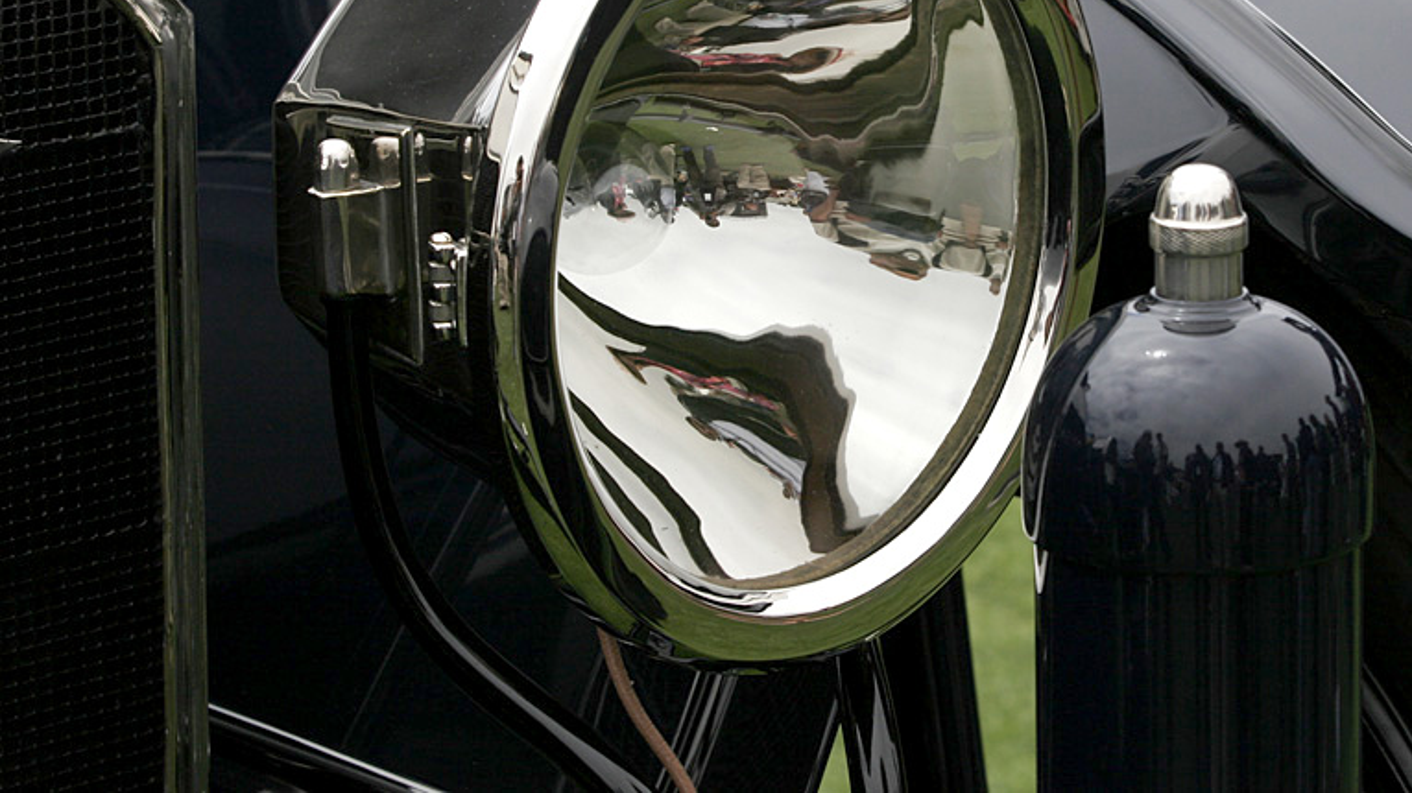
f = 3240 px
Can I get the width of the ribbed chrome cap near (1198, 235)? around 3.0 cm
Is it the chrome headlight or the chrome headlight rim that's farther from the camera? the chrome headlight
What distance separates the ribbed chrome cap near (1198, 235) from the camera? around 99.7 cm
